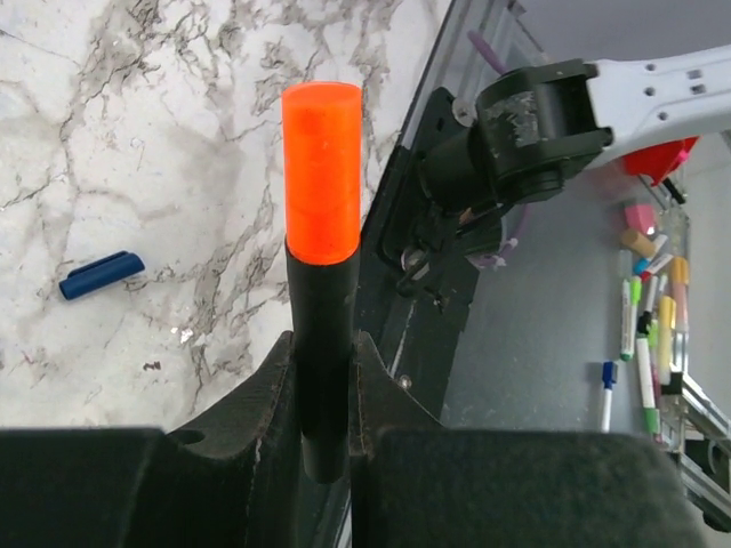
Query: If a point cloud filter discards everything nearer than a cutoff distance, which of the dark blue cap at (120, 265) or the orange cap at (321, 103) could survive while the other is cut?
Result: The dark blue cap
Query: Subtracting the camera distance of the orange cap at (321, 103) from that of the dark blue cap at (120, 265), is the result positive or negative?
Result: Positive
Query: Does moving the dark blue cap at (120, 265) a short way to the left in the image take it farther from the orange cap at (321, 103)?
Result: Yes
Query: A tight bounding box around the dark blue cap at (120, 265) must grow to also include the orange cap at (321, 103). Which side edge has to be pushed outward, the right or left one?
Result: Right
